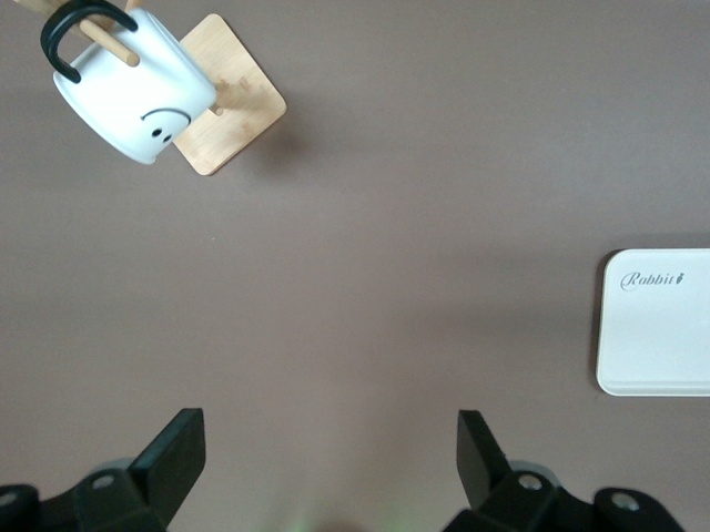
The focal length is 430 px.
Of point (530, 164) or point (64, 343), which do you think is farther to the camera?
point (64, 343)

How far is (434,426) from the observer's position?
669 millimetres

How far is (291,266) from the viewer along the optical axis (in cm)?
63.8

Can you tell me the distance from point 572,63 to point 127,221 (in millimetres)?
671

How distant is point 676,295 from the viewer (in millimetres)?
617

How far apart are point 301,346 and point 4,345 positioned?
475mm

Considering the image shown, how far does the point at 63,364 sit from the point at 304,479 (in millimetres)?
427

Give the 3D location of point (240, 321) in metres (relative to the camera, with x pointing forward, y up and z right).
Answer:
(0.655, -0.078, -0.180)

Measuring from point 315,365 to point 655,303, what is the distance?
1.667 ft

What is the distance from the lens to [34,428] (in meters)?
0.699

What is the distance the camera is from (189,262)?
0.643 meters

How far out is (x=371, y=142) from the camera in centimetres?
60.5

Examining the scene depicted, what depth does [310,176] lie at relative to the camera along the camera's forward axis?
61.6cm

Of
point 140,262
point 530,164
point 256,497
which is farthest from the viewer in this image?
point 256,497

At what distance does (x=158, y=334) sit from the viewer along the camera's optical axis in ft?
2.177

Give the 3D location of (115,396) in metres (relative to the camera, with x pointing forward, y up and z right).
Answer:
(0.683, -0.201, -0.389)

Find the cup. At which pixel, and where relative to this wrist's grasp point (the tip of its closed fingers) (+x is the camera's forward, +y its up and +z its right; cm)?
(133, 105), offset (14.6, 18.2, -15.3)
